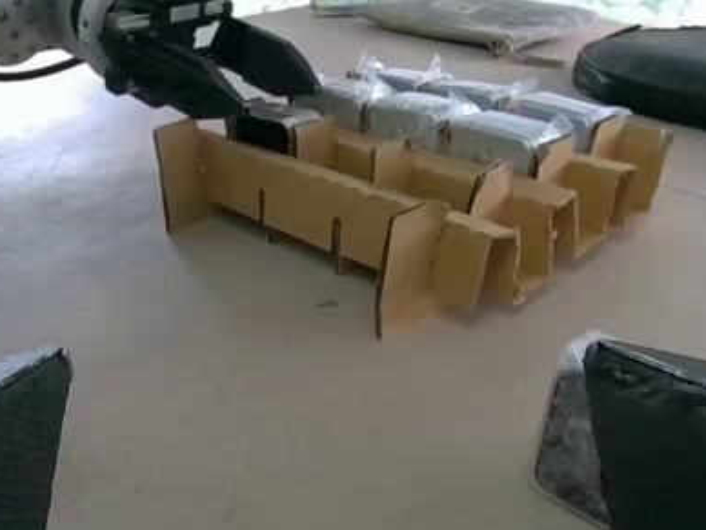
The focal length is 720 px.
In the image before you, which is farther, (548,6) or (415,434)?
(548,6)

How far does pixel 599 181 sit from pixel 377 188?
0.315 feet

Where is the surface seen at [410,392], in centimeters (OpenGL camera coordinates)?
(1.7, -3.9, -22.2)

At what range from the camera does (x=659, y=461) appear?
0.084 metres

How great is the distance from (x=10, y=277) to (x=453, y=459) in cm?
20.4

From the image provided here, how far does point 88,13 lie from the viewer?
0.352 m

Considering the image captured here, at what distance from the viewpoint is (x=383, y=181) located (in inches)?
12.10

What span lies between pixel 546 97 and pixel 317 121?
10.6 centimetres

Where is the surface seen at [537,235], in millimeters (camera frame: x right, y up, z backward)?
(69, 11, -287)

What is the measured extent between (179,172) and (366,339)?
0.459 ft

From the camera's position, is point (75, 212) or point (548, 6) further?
point (548, 6)

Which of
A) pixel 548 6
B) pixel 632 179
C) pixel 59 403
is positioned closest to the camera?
pixel 59 403

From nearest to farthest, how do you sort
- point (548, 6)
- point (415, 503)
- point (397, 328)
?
point (415, 503) < point (397, 328) < point (548, 6)

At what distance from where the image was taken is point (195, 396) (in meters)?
0.221

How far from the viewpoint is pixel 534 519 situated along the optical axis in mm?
176

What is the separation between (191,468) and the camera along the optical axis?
191 millimetres

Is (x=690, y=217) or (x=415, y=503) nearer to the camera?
(x=415, y=503)

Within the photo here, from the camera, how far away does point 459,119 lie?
0.320 meters

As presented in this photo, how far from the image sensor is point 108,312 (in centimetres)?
26.8

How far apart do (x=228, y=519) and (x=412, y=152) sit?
0.185m

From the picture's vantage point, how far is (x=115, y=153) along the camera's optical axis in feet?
1.411

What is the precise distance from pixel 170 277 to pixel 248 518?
14.2 centimetres

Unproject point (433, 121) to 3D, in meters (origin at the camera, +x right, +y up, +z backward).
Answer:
(0.034, 0.062, -0.326)
